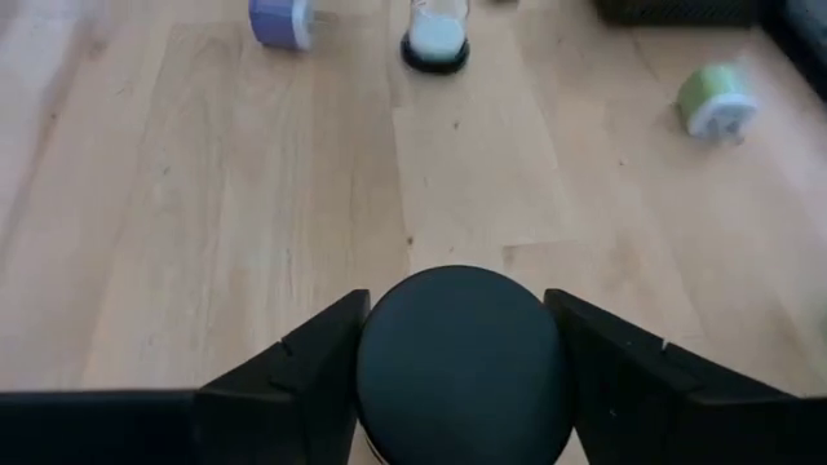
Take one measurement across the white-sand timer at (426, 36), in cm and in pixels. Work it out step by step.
Real size ≈ 4.1 cm
Edge pixels: (403, 36), (467, 36)
Size in the image = 467 - 403 = 64 px
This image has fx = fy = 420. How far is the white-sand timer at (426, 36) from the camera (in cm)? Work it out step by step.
Depth = focal length × real size / size in the image = 420 × 4.1 / 64 = 26.9 cm
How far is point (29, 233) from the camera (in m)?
0.197
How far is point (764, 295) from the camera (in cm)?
21.3
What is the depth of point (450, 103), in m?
0.261
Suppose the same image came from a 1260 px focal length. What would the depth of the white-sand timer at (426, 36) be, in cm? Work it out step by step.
Depth = focal length × real size / size in the image = 1260 × 4.1 / 64 = 80.7 cm
